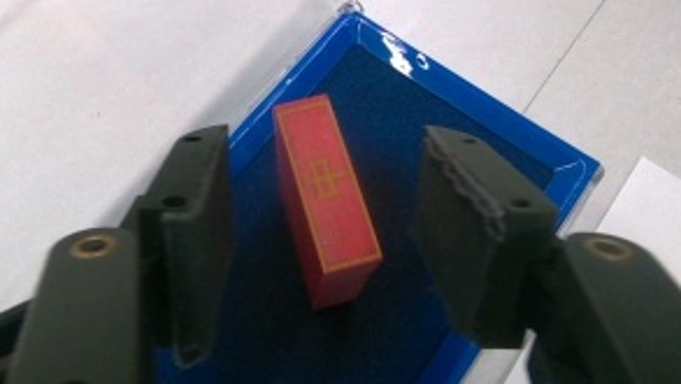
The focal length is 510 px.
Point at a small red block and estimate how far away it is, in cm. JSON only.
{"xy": [340, 254], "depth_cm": 9.3}
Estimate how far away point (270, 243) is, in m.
0.128
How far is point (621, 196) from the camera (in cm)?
14.6
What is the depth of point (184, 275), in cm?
7.3
